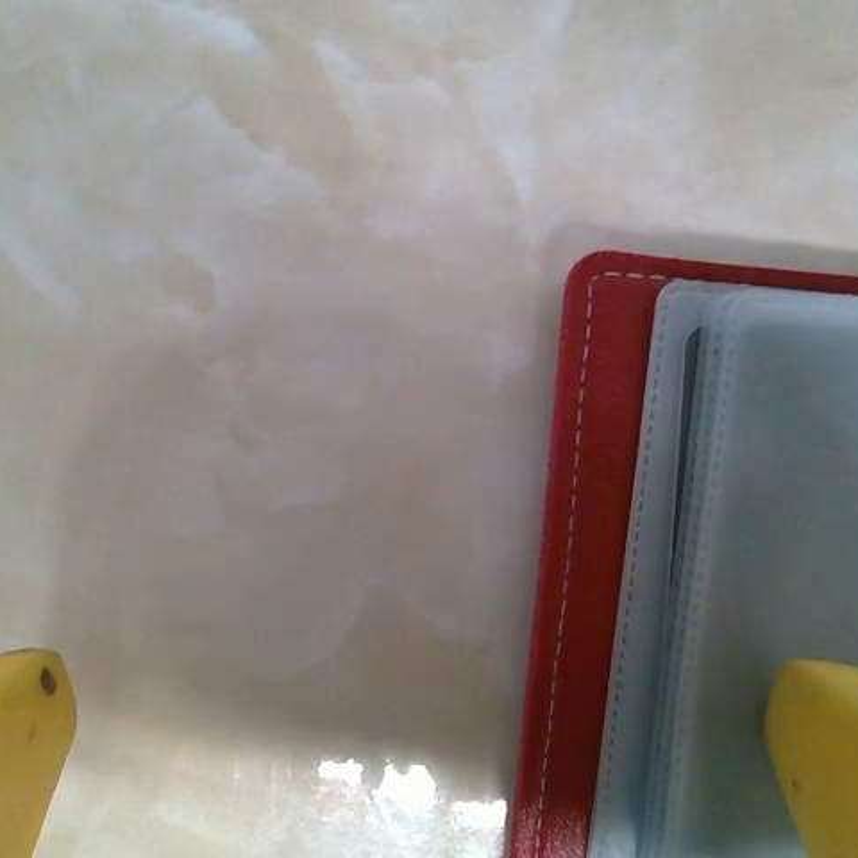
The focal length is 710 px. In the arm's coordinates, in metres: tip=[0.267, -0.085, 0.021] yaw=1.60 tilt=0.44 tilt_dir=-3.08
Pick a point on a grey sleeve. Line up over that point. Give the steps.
Grey sleeve: pixel (819, 499)
Going straight down, the gripper lands at: (420, 660)
Error right in the image ≈ 0.053 m
Error up in the image ≈ 0.025 m
Image right, in the arm's axes = (cos(yaw), sin(yaw)) = (cos(1.60), sin(1.60)) = (-0.029, 1.000)
Image up, in the arm's axes = (-sin(yaw), cos(yaw)) = (-1.000, -0.029)
Move = error right × image right + error up × image up = 0.053 × (-0.029, 1.000) + 0.025 × (-1.000, -0.029) = (-0.027, 0.052) m
Goal = tip + move = (0.267, -0.085) + (-0.027, 0.052) = (0.240, -0.033) m
Distance to move = √((-0.027)² + 0.052²) = 0.059 m
Lined up already (within 0.02 m)? 0.059 ≥ 0.02, so no
